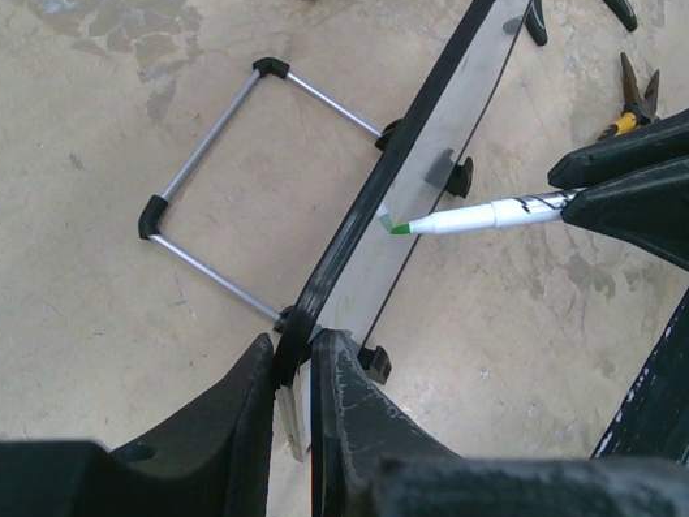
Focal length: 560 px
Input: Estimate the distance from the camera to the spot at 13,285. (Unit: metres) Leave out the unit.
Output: 0.292
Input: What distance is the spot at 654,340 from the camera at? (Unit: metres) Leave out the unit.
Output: 0.438
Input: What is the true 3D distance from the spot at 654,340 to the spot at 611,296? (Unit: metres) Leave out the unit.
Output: 0.049
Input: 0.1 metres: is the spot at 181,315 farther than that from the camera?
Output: yes
